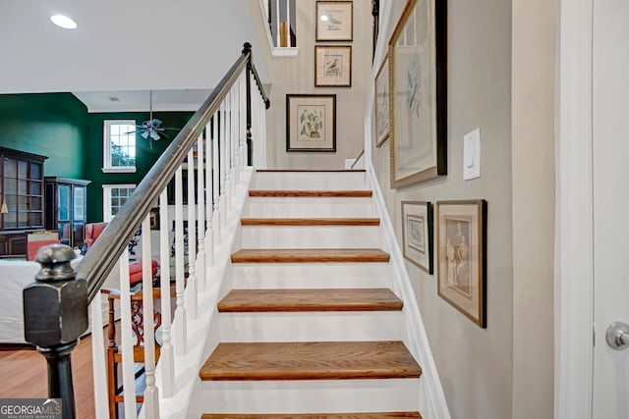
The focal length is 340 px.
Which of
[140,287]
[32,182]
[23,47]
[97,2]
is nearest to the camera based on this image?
[97,2]

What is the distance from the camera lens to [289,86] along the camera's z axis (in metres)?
4.10

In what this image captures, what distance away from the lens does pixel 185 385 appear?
122 cm

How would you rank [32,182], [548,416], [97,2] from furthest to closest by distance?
[32,182], [97,2], [548,416]

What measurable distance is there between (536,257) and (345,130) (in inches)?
139

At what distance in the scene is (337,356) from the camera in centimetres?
146

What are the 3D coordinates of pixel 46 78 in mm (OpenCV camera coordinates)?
(-2769, -1362, 3561)

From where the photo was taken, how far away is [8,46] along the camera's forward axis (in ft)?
9.86

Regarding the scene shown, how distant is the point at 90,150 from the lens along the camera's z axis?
8.30 metres

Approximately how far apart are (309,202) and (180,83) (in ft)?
7.80

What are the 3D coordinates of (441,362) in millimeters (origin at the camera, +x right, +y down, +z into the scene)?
(450, 543, 1219)

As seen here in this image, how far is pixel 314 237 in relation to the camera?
218 cm

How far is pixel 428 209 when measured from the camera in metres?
1.35

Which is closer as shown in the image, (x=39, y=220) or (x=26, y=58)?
(x=26, y=58)

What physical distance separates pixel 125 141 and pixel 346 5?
21.6 ft

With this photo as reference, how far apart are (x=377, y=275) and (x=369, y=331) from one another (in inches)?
14.3

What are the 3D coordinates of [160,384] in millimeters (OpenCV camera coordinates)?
(-530, 603, 1188)

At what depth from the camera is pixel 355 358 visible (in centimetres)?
144

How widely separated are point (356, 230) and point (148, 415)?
4.90ft

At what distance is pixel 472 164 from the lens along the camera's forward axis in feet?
3.25

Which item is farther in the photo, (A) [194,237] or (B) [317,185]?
(B) [317,185]

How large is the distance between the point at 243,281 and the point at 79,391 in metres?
1.69

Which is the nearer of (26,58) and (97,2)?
(97,2)
